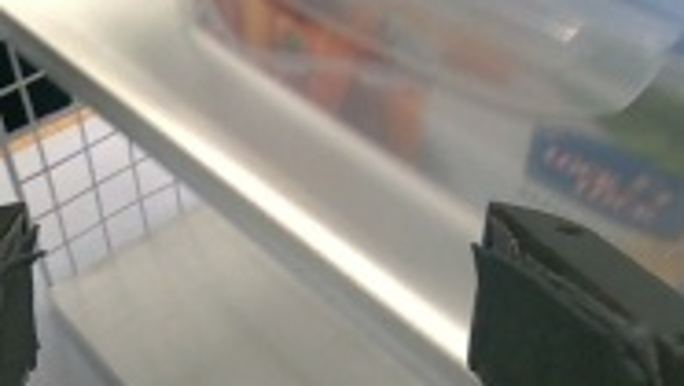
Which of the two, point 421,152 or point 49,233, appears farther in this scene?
point 49,233

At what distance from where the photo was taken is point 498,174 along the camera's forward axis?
0.172m

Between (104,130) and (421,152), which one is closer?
(421,152)

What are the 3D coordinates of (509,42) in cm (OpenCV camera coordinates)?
(2.8, -2.7, 15.0)

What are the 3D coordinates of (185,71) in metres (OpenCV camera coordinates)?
(-0.048, -0.037, 0.240)

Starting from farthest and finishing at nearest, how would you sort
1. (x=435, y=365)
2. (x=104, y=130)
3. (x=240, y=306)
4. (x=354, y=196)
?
(x=104, y=130)
(x=240, y=306)
(x=354, y=196)
(x=435, y=365)

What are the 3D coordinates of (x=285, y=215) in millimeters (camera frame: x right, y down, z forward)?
(-14, 5, 191)

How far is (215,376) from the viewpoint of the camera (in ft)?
1.246

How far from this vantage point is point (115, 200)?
497 millimetres

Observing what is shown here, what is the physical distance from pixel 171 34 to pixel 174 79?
0.088 feet

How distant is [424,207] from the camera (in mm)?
191

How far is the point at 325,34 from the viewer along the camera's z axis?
0.639 ft

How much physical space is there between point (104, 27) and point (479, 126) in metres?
0.148

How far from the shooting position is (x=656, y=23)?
0.423 feet

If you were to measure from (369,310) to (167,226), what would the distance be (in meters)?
0.307

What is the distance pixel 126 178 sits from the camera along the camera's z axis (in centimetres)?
51.4

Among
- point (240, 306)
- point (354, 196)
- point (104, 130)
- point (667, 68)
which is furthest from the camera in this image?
point (104, 130)

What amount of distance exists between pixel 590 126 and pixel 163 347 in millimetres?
292

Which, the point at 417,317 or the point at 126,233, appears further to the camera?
the point at 126,233

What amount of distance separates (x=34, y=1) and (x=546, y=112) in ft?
0.658

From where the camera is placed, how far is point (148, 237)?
454 mm

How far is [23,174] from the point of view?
51.9 cm

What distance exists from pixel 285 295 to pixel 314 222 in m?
0.237
